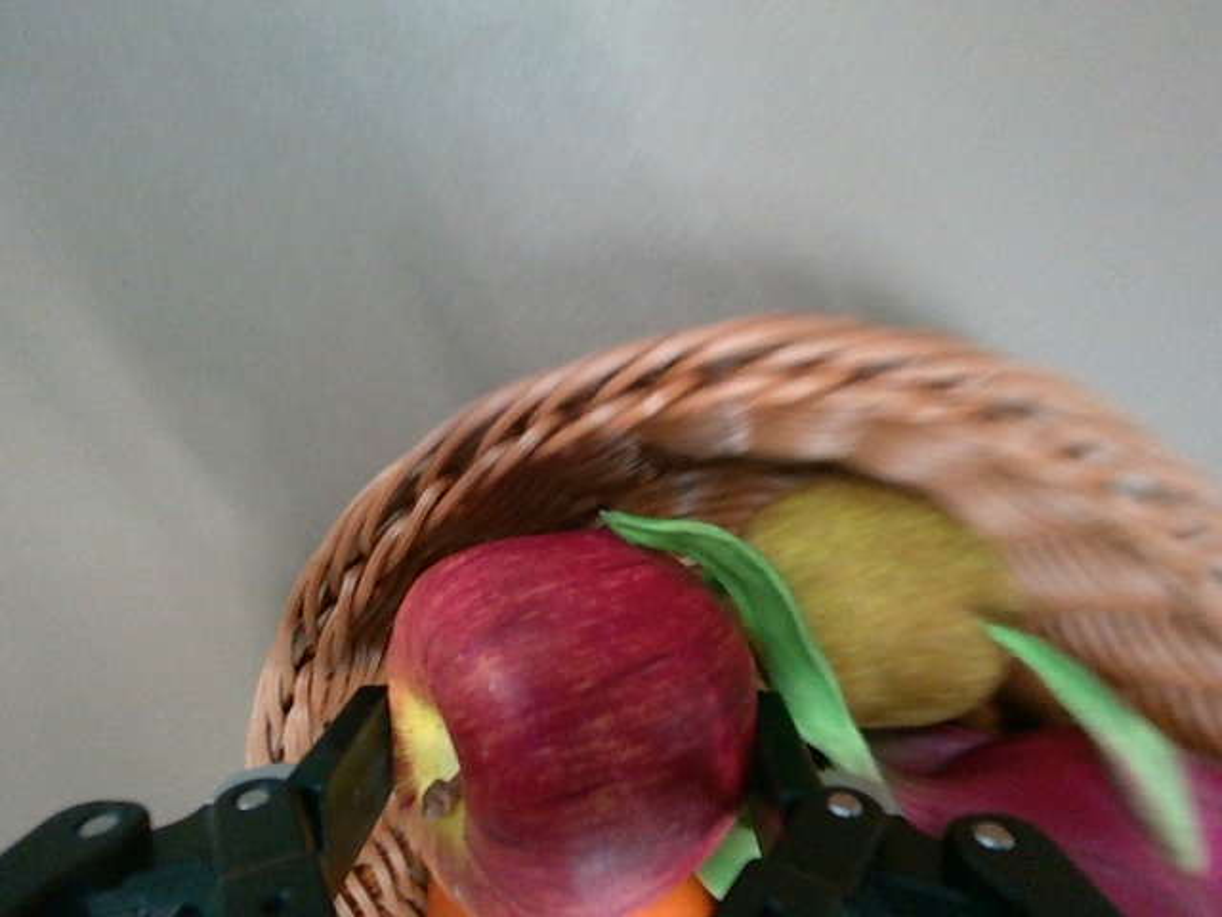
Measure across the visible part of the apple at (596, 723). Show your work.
Actual span ≈ 6.8 cm
Edges: (392, 723), (755, 723)
Apparent span = 755 - 392 = 363 px
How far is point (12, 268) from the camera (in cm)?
21.9
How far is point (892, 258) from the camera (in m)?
0.20
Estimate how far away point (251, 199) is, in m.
0.21
